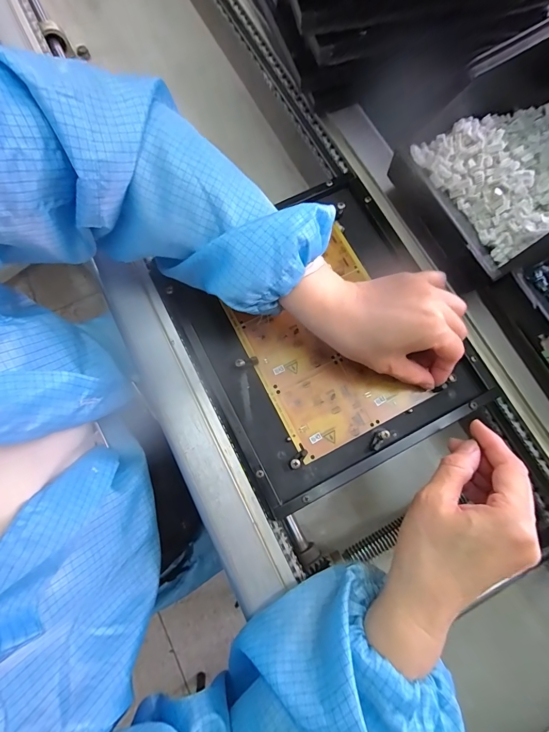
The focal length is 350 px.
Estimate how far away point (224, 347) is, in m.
0.33
